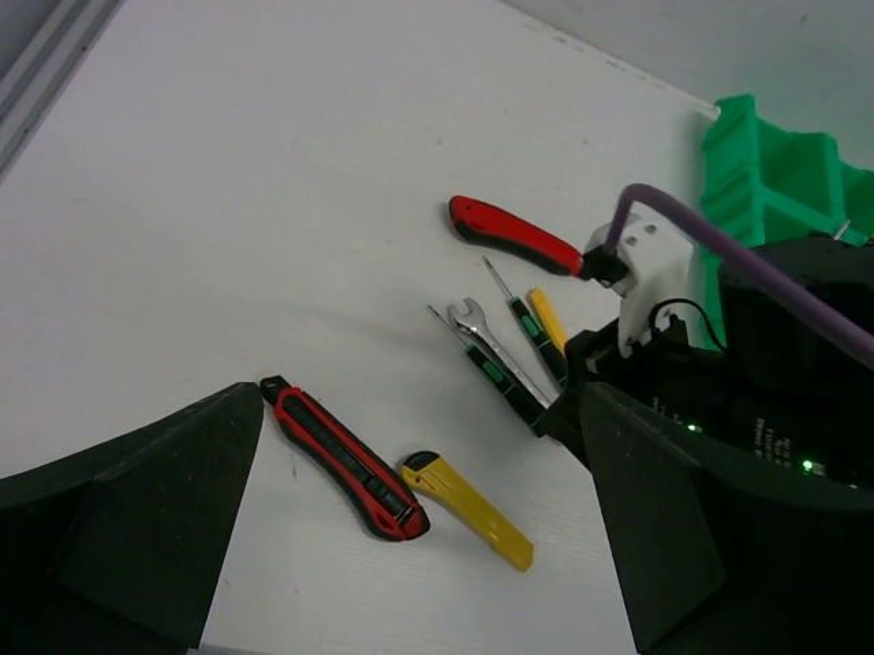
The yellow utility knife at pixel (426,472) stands 1.6 cm high.
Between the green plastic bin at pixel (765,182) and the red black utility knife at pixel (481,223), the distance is 43.4 cm.
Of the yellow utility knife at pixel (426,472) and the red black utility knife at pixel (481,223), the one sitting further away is the red black utility knife.
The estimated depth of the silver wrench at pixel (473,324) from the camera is 45.9 cm.
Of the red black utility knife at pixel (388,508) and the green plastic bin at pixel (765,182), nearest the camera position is the red black utility knife.
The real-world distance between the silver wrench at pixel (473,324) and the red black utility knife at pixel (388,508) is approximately 17.0 cm.
